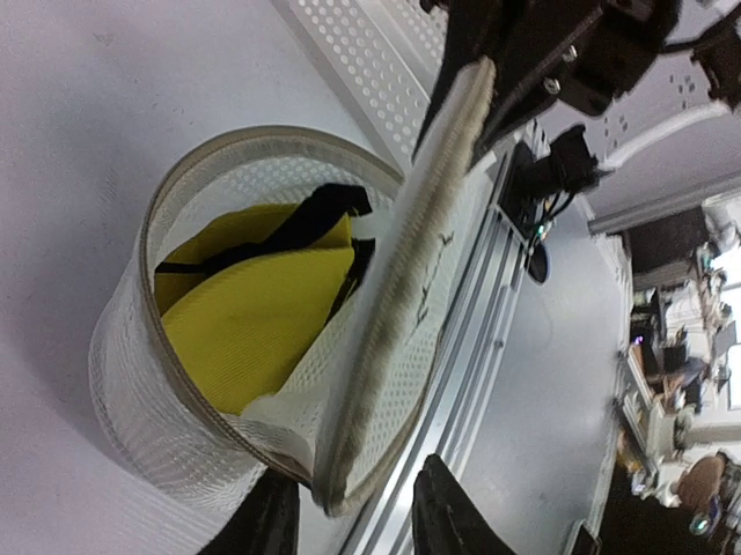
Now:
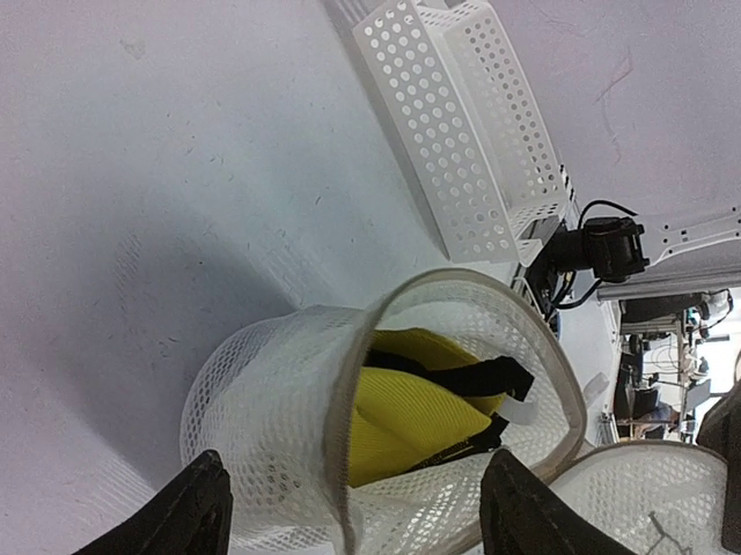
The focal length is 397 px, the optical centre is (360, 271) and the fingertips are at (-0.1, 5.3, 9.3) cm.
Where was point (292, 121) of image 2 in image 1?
[240, 77]
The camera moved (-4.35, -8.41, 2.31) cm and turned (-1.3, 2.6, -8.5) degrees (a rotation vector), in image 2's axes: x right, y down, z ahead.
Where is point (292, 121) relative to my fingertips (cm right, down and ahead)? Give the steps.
Same point in image 1: (240, 77)
Lens distortion: too large to triangulate
Depth ≈ 29.1 cm
Right of the camera ≈ -5.3 cm
Down from the camera ≈ -11.7 cm
Offset = (right, down, depth) − fingertips = (-5.3, -11.7, 29.1) − (-0.1, 5.3, 9.3) = (-5.2, -17.0, 19.8) cm
Between the fingers? no
